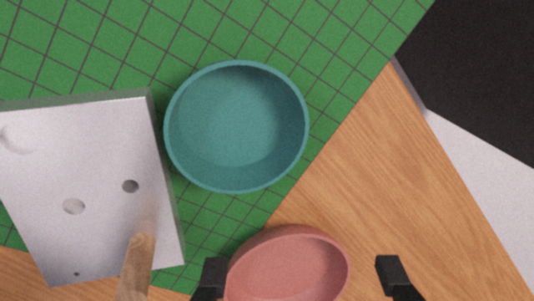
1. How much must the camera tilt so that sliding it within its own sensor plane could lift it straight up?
60°
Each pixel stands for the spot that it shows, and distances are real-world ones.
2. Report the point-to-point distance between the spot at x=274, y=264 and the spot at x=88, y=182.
18.5 cm
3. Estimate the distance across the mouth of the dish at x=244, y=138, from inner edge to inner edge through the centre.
9.1 cm
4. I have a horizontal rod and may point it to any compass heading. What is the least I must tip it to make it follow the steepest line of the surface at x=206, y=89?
0°
